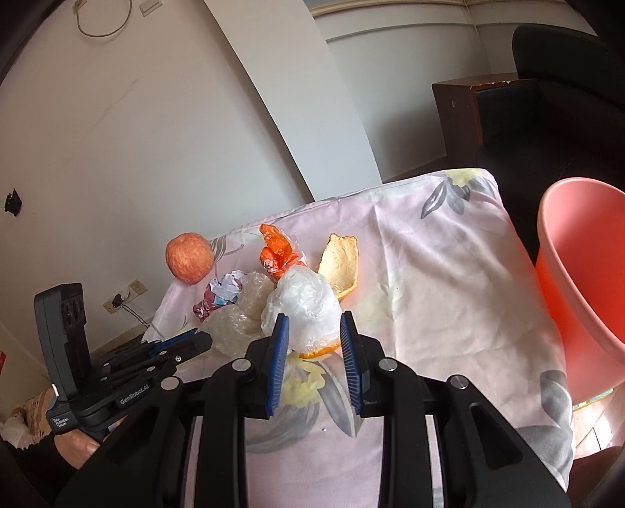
Relative to the camera, the white bag at [303, 309] sits at a depth of 16.6 centimetres.
Relative to the camera, point [305, 141] sits at a depth of 74.5 centimetres.
Relative to the camera, point [516, 306] sits at a depth of 13.1 centimetres.
